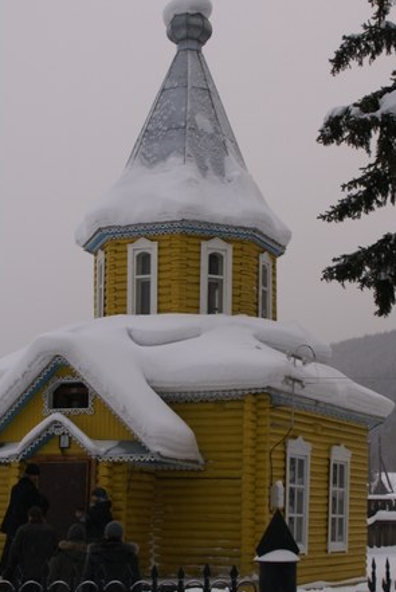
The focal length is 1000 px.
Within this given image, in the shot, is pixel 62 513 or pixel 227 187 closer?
pixel 62 513

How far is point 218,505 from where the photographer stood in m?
17.4

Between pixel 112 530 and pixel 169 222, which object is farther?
pixel 169 222

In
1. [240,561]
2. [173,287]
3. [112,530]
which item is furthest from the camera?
[173,287]

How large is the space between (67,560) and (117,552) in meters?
1.16

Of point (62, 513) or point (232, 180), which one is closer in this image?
point (62, 513)

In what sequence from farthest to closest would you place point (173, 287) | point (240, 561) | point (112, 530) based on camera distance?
point (173, 287) → point (240, 561) → point (112, 530)

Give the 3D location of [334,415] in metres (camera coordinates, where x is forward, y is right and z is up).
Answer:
(19.95, 2.74, -2.39)

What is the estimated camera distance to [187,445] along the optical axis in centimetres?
1702

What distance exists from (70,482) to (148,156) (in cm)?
770

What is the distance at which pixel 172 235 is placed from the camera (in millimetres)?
20005

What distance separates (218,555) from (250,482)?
1.38 m

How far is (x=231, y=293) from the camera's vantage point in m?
20.2

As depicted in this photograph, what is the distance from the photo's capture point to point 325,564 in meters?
19.5

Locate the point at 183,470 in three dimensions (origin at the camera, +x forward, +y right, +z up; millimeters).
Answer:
(17558, -257, -3058)

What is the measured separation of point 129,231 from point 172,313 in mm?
2005

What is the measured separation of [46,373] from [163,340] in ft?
7.64

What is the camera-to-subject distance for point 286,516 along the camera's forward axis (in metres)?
17.9

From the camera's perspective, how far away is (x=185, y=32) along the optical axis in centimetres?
2326

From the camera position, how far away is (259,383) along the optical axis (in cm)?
1678

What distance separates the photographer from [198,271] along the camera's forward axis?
787 inches

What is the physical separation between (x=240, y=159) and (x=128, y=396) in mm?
7931

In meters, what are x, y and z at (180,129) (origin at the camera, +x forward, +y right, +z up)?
(21.92, -0.38, 3.66)
